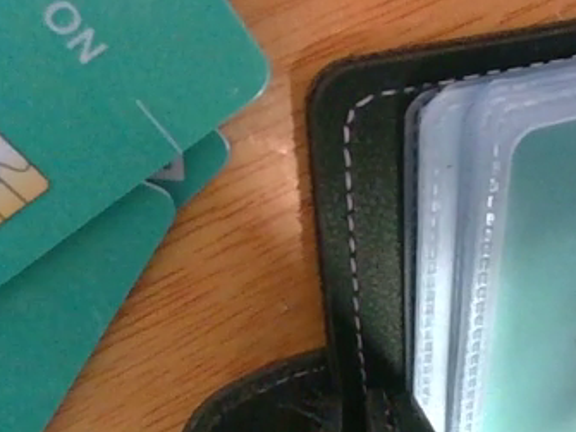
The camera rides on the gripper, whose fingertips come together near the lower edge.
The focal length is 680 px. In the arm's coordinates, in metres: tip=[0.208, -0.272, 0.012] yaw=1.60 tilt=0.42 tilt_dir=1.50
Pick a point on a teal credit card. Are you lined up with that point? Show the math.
Teal credit card: at (21, 37)
Going straight down, the gripper lands at: (354, 426)
Gap right in the picture ≈ -0.031 m
Gap up in the picture ≈ 0.059 m
Picture right, in the arm's axes = (cos(yaw), sin(yaw)) = (cos(1.60), sin(1.60)) = (-0.029, 1.000)
Picture up, in the arm's axes = (-sin(yaw), cos(yaw)) = (-1.000, -0.029)
Move = gap right × picture right + gap up × picture up = -0.031 × (-0.029, 1.000) + 0.059 × (-1.000, -0.029) = (-0.058, -0.033) m
New position = tip + move = (0.208, -0.272) + (-0.058, -0.033) = (0.150, -0.305) m
Distance to move = √((-0.058)² + (-0.033)²) = 0.067 m
Lined up (within 0.02 m)? 0.067 ≥ 0.02, so no
